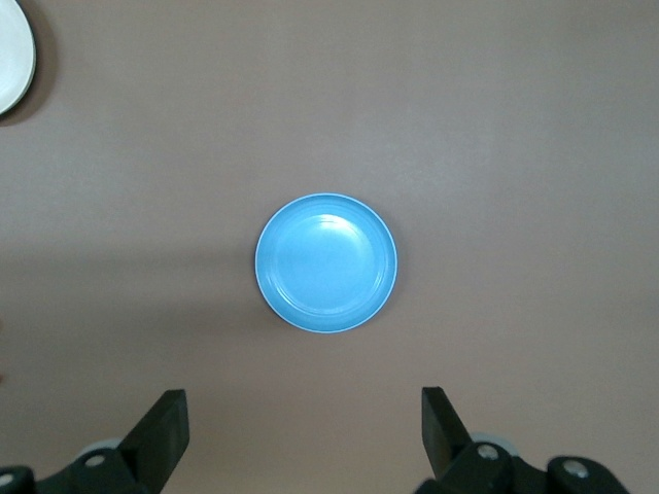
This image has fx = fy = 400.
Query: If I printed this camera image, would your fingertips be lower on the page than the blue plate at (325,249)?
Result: yes
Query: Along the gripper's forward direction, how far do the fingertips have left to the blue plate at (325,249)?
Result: roughly 0.410 metres
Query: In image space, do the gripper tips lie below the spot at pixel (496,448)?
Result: no
